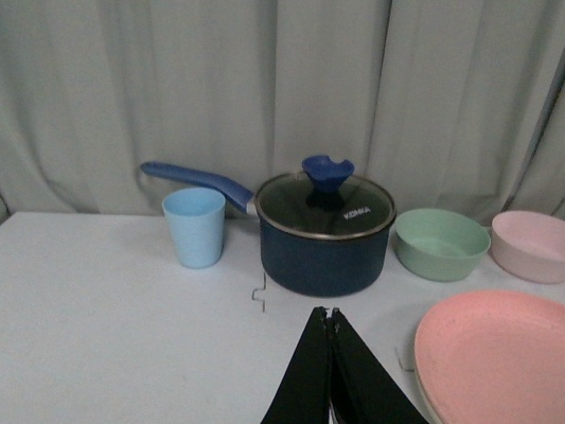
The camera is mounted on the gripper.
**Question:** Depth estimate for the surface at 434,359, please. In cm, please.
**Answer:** 39.7 centimetres

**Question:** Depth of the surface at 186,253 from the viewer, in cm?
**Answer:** 52.7 centimetres

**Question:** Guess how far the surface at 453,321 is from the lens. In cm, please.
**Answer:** 43.9 centimetres

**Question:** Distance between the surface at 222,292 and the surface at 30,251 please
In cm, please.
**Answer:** 27.9 centimetres

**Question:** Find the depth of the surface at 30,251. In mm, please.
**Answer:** 565 millimetres

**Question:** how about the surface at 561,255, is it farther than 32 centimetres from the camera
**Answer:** yep

